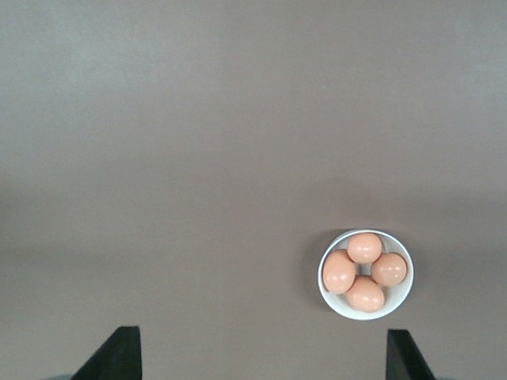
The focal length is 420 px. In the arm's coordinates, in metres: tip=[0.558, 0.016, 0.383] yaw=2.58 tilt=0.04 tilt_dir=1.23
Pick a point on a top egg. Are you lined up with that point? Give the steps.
Top egg: at (363, 244)
Where the gripper would land: (280, 185)
Offset right in the image ~ 0.099 m
Offset up in the image ~ -0.065 m
Image right, in the arm's axes = (cos(yaw), sin(yaw)) = (cos(2.58), sin(2.58)) = (-0.846, 0.533)
Image up, in the arm's axes = (-sin(yaw), cos(yaw)) = (-0.533, -0.846)
Move = offset right * image right + offset up * image up = 0.099 * (-0.846, 0.533) + (-0.065) * (-0.533, -0.846) = (-0.049, 0.108) m
Goal = tip + move = (0.558, 0.016) + (-0.049, 0.108) = (0.509, 0.124) m
Length of the move = sqrt((-0.049)**2 + 0.108**2) = 0.119 m
Lined up (within 0.02 m)? 0.119 >= 0.02, so no
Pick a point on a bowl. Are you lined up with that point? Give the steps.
Bowl: at (394, 295)
Where the gripper would land: (280, 185)
Offset right in the image ~ 0.145 m
Offset up in the image ~ -0.143 m
Image right, in the arm's axes = (cos(yaw), sin(yaw)) = (cos(2.58), sin(2.58)) = (-0.846, 0.533)
Image up, in the arm's axes = (-sin(yaw), cos(yaw)) = (-0.533, -0.846)
Move = offset right * image right + offset up * image up = 0.145 * (-0.846, 0.533) + (-0.143) * (-0.533, -0.846) = (-0.046, 0.198) m
Goal = tip + move = (0.558, 0.016) + (-0.046, 0.198) = (0.512, 0.214) m
Length of the move = sqrt((-0.046)**2 + 0.198**2) = 0.203 m
Lined up (within 0.02 m)? 0.203 >= 0.02, so no
